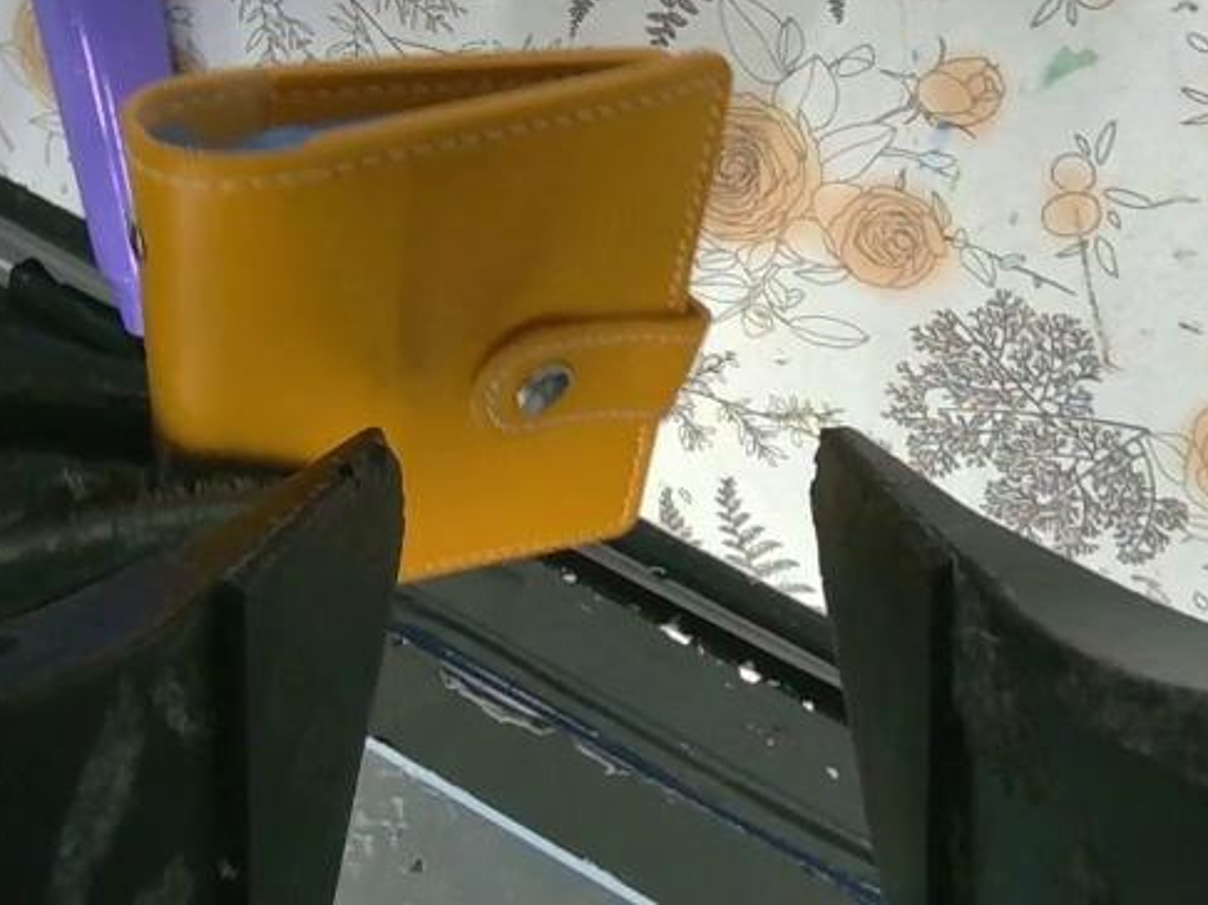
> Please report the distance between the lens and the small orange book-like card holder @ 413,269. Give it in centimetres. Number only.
13.9
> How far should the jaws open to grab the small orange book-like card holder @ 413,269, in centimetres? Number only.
8.0
